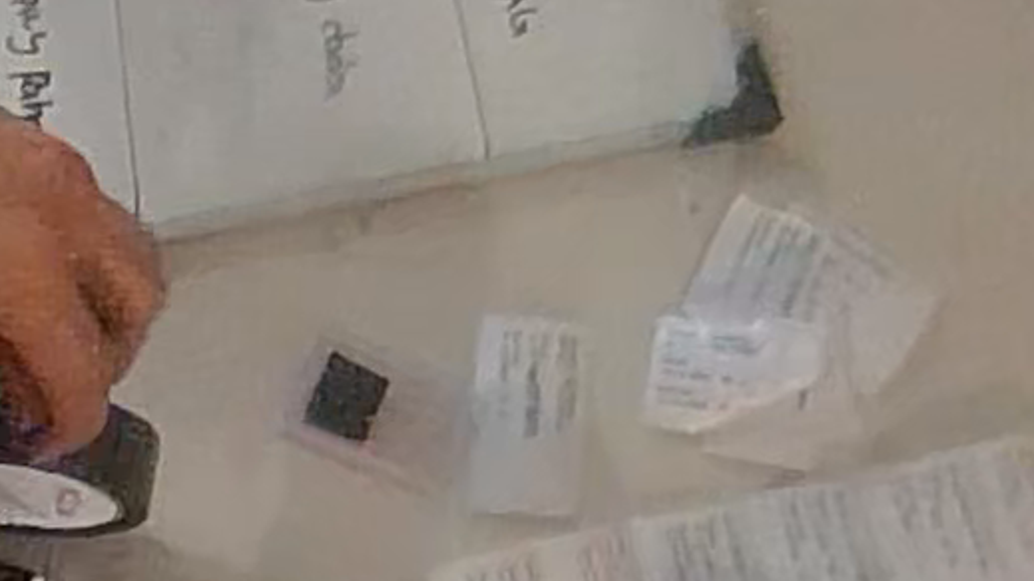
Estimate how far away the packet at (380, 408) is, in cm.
52.3
